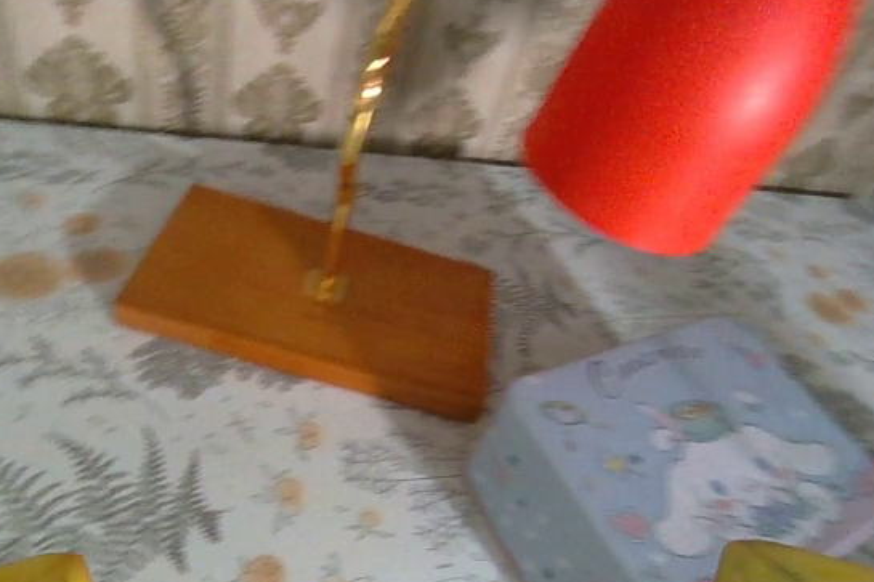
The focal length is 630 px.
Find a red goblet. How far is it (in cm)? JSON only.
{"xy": [690, 95], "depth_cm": 18.4}
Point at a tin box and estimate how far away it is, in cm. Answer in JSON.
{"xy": [674, 485], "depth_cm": 27.3}
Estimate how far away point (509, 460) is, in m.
0.291
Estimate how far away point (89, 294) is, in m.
0.358
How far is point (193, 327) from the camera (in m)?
0.339
